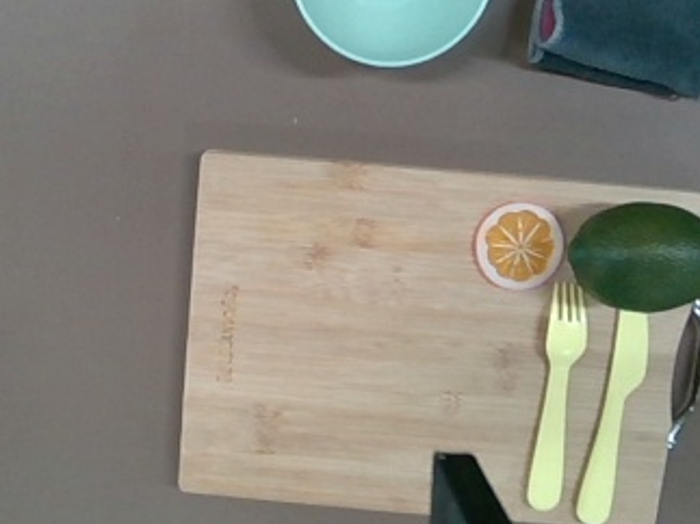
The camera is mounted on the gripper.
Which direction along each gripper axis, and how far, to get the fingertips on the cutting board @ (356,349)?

Right 87 mm, down 108 mm and forward 389 mm.

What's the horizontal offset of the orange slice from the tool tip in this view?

Right 190 mm.

